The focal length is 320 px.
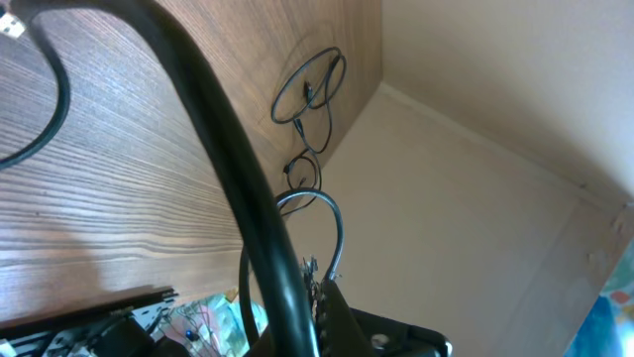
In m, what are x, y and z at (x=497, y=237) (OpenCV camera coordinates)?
(0.490, 0.158, 0.868)

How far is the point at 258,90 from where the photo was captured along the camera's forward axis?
49.4 cm

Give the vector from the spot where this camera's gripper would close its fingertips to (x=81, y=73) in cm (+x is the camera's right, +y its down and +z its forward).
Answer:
(-19.9, -12.3, 17.5)

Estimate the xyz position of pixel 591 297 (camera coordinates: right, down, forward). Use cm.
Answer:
(67.8, 29.3, 78.5)

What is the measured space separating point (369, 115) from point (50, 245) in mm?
854

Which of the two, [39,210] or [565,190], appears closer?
[39,210]

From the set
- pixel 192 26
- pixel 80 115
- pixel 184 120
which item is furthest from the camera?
pixel 184 120

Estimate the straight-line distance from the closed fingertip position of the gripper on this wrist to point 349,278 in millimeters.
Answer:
869

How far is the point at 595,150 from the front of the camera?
709 mm

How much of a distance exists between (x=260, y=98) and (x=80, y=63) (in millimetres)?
270

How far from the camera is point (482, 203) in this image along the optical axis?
895 millimetres

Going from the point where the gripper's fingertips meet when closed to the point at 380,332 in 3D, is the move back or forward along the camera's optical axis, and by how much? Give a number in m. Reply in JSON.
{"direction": "forward", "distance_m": 0.067}

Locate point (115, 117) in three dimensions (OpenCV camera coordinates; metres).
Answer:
(-0.203, -0.062, 0.320)

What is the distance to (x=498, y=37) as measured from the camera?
588 millimetres

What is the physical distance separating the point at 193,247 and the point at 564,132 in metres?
0.83

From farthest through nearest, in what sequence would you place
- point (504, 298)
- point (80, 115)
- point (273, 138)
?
point (504, 298), point (273, 138), point (80, 115)

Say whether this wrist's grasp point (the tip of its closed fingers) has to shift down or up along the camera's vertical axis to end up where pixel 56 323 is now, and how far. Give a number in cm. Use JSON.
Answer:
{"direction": "down", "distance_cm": 14.6}

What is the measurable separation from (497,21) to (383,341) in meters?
0.61

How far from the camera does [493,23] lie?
56.7 cm

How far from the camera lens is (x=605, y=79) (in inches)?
21.10

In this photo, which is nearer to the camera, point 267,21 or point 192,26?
point 192,26

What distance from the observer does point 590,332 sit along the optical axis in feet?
6.18

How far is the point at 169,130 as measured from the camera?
39.0 centimetres

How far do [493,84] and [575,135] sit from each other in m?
0.21

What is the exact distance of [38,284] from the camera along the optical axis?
1.160ft

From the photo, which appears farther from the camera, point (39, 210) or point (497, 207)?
point (497, 207)

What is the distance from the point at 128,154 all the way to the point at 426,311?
0.81 meters
